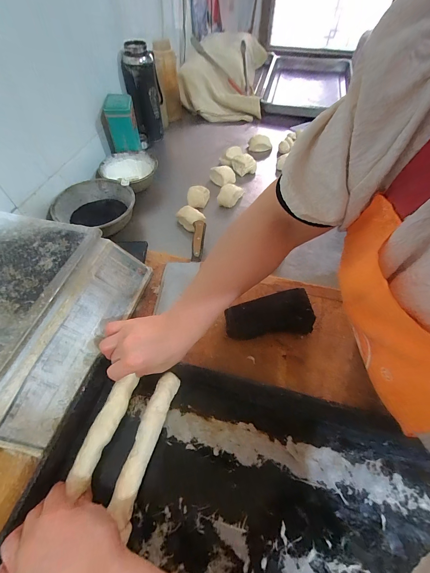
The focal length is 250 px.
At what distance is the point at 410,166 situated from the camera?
0.694 feet

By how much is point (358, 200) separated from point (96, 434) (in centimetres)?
44.5

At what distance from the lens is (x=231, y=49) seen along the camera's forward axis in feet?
3.376

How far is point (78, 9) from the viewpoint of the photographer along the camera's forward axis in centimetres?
82.0

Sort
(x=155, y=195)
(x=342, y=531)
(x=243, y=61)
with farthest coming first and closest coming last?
(x=243, y=61), (x=155, y=195), (x=342, y=531)

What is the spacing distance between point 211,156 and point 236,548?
98.6cm

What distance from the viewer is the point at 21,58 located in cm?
101.6

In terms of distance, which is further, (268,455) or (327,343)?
(327,343)

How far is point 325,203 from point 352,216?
3.6cm

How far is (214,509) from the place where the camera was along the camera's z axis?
333 millimetres

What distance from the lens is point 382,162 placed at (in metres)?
0.217

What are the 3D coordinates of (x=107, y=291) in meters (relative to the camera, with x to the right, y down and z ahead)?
(-0.192, 0.010, 0.452)

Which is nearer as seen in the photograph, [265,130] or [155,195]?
[155,195]

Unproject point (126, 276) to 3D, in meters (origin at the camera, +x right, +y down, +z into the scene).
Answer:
(-0.171, -0.019, 0.486)

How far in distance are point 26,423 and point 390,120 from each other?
1.675 ft

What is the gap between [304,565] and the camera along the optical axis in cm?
30.2

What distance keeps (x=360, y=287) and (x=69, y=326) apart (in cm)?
40.7

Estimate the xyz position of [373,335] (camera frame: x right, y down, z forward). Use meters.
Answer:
(0.174, 0.054, 0.278)

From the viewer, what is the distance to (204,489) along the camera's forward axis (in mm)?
418

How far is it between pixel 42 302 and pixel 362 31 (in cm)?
235.0

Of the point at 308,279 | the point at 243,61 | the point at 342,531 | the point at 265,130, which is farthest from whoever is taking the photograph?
the point at 243,61

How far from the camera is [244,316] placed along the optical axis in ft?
1.475

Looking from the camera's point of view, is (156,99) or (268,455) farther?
(156,99)
